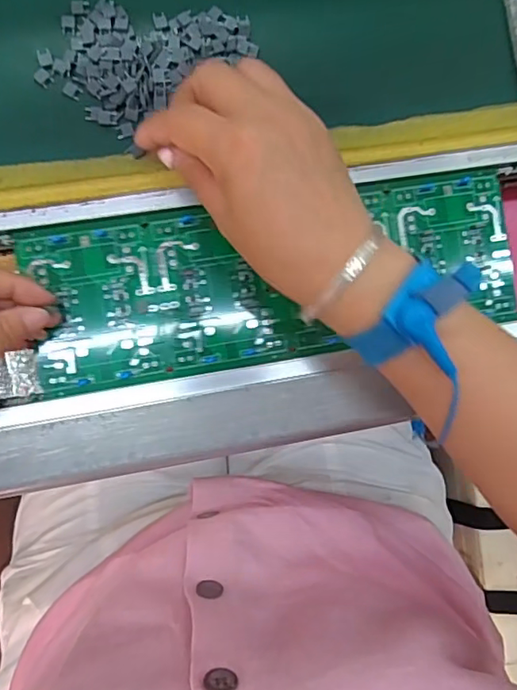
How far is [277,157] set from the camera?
23.4 centimetres

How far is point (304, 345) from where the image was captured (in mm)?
328

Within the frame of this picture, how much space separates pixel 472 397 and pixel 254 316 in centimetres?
13.2

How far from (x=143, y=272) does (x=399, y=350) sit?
153 mm

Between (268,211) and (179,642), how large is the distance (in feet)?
0.678

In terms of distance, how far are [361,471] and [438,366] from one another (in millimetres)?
256

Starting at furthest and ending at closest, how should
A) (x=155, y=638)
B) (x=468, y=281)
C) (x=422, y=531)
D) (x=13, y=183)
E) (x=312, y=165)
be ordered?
(x=422, y=531)
(x=468, y=281)
(x=13, y=183)
(x=155, y=638)
(x=312, y=165)

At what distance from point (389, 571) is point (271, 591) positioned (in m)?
0.113

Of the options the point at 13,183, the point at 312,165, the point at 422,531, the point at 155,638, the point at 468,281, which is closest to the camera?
the point at 312,165

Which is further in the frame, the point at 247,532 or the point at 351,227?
the point at 247,532

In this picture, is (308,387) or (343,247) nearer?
(343,247)

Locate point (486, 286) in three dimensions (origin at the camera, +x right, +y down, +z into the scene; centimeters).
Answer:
(14.1, -3.6, 34.2)

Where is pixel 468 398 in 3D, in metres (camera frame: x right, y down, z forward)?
(0.096, 0.025, 0.252)

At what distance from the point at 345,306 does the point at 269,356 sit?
9.1 cm

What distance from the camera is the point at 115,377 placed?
315mm

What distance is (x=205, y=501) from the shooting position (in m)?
0.368

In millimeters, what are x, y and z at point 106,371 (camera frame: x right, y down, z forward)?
(-87, 15, 316)

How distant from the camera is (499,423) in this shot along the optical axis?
10.13 inches

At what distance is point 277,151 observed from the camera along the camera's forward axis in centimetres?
23.4

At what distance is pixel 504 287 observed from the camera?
34.6cm

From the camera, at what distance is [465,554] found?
0.593 meters

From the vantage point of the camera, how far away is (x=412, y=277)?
0.799 ft
